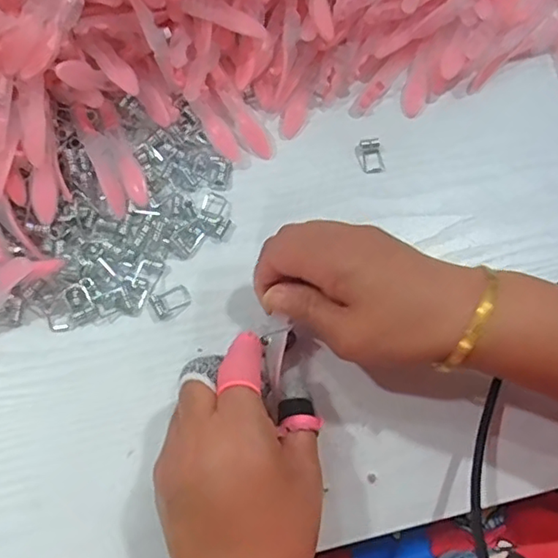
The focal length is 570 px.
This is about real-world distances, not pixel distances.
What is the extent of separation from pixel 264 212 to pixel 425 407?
15.4cm

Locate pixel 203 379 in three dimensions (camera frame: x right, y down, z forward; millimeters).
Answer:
(-35, 47, 270)

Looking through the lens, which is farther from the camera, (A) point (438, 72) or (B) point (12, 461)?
(A) point (438, 72)

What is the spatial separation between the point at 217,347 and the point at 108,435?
7.6 centimetres

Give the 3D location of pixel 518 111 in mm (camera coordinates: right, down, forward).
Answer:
(170, -119, 407)

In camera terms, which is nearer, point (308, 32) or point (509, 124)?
point (308, 32)

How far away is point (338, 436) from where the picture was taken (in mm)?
321

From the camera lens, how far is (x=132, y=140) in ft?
1.242

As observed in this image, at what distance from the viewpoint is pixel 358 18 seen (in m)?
0.386

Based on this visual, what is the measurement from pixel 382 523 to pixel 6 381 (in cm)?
22.1

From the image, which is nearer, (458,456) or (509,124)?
(458,456)

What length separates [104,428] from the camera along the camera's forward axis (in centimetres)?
31.5

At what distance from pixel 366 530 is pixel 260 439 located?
10.2 centimetres

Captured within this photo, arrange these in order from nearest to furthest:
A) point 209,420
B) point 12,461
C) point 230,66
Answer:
point 209,420, point 12,461, point 230,66

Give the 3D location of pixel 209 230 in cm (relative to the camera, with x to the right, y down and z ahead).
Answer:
(-4.3, -3.0, 35.6)

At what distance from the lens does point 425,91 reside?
0.402 metres

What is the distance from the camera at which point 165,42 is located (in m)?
0.357

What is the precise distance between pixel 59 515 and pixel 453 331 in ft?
0.730

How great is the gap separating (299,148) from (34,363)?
213mm

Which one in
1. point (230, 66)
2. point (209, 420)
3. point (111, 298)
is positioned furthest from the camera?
point (230, 66)

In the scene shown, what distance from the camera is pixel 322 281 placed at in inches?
11.32

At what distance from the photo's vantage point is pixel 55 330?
1.091 ft

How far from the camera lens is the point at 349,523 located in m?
0.306
